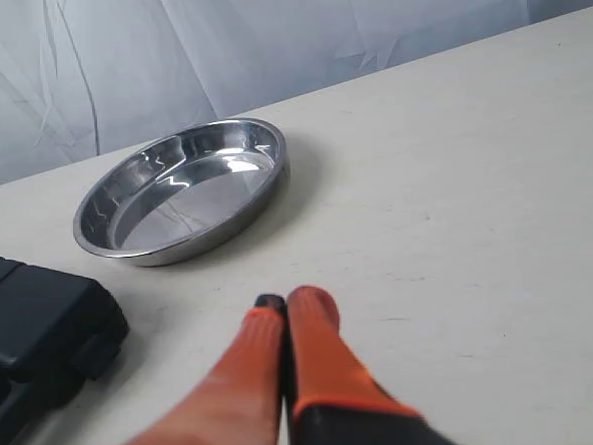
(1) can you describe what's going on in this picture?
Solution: a round, shiny metal dish sits on a pale tabletop, with a whitish sheet hanging behind it. orange and black gripper fingers reach in from the bottom, and there's a dark black object at the left edge. most of the table on the right is empty.
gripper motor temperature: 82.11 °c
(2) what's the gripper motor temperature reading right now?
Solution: the gripper motor temperature reads 82.11 °c.
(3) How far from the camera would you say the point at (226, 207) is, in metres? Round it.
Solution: 0.52 m
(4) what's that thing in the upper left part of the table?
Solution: it's a shallow, round, shiny metal pan or bowl.
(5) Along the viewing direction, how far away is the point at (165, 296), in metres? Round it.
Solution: 0.44 m
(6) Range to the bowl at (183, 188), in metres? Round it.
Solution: 0.58 m
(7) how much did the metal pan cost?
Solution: i can't tell its price from a photo.
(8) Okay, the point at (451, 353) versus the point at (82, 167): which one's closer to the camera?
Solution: the point at (451, 353)
